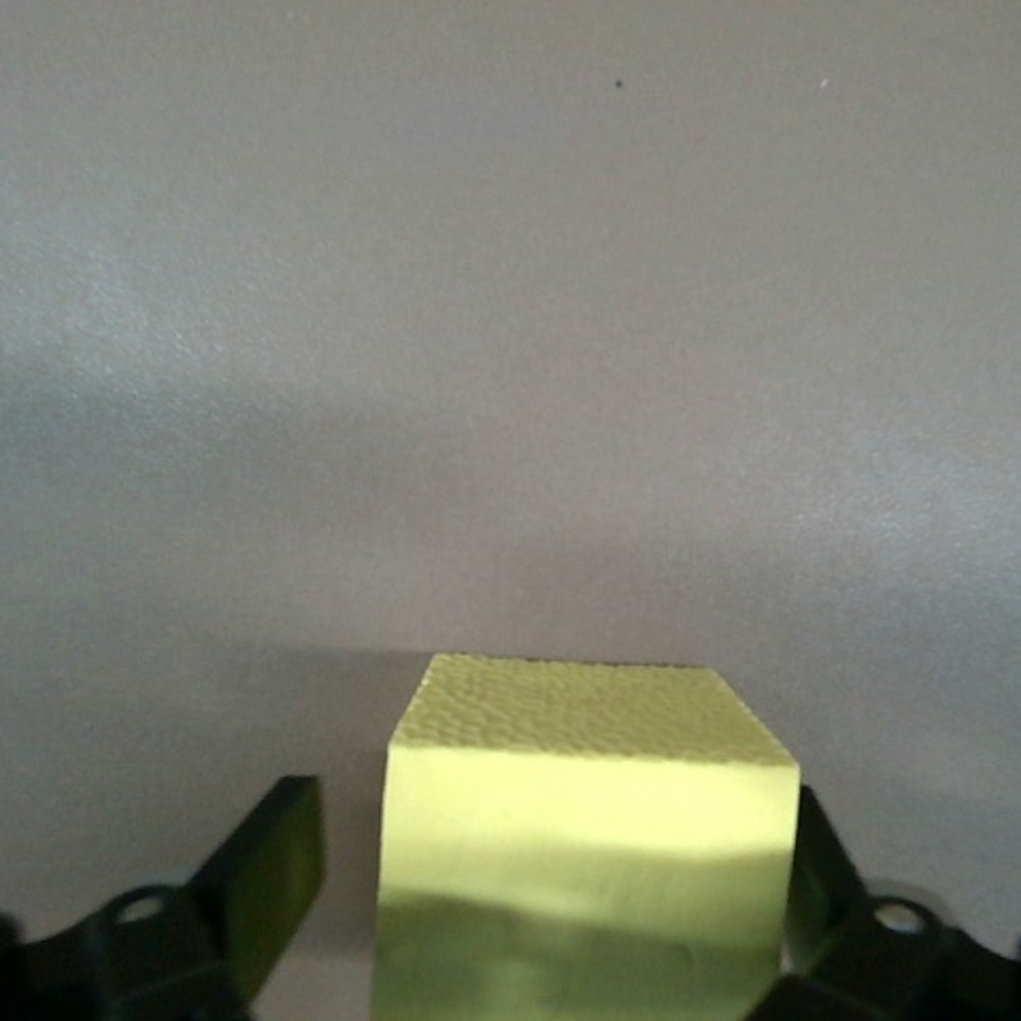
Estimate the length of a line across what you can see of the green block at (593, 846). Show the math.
Physical size ≈ 5.8 cm
Opposite edges: (384, 835), (789, 858)
Size in the image = √((789 - 384)² + (858 - 835)²) = 406 px
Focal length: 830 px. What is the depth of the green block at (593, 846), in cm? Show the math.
Distance from the camera = focal length · physical size / size in the image = 830 · 5.8 / 406 = 11.9 cm
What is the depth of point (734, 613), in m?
0.18
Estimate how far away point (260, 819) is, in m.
0.13
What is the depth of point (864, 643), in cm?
18.1
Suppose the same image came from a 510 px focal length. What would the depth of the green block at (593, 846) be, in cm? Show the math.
Distance from the camera = focal length · physical size / size in the image = 510 · 5.8 / 406 = 7.3 cm
